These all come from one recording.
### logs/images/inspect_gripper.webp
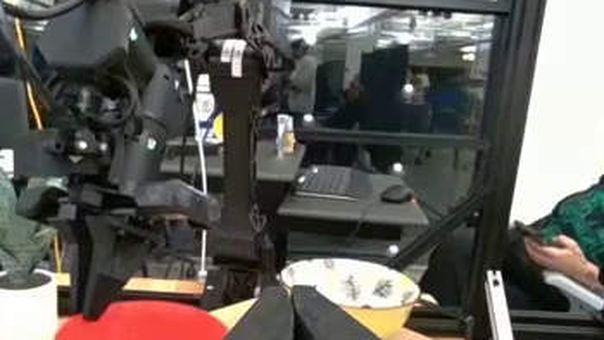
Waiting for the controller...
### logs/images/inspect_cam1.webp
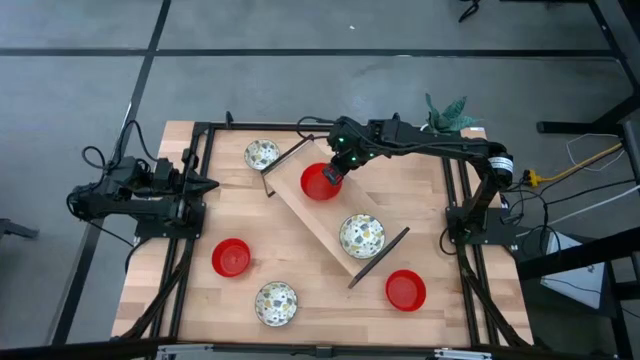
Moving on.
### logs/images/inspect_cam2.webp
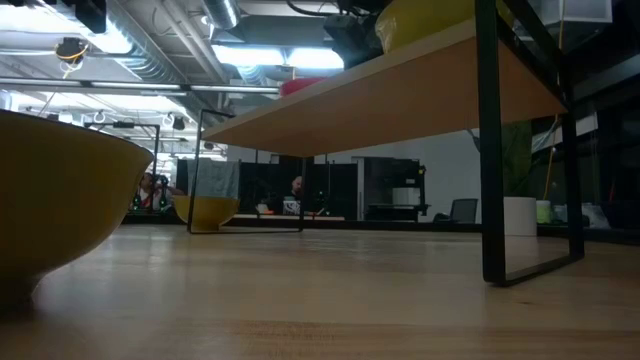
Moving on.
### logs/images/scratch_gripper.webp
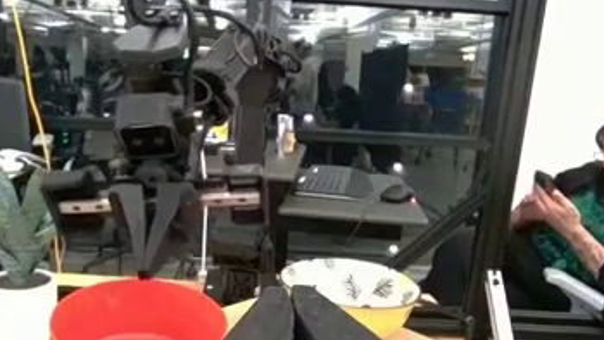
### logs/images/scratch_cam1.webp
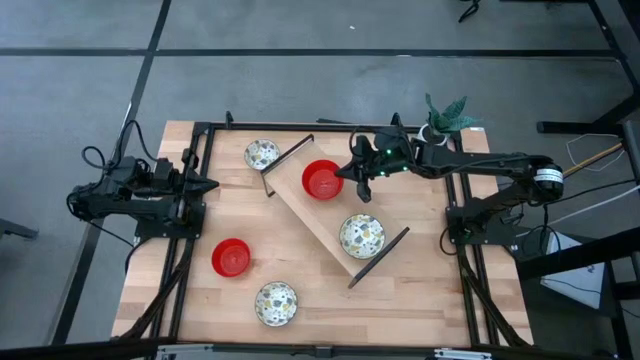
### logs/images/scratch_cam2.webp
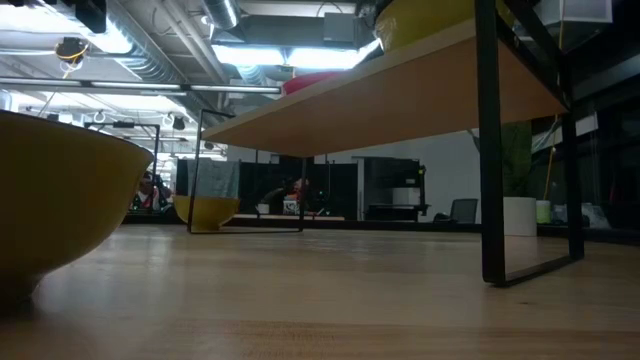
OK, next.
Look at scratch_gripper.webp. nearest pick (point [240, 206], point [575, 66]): point [240, 206]
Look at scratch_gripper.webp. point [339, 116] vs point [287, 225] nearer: point [287, 225]
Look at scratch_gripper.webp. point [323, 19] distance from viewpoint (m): 3.64
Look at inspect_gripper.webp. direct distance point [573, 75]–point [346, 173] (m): 1.25
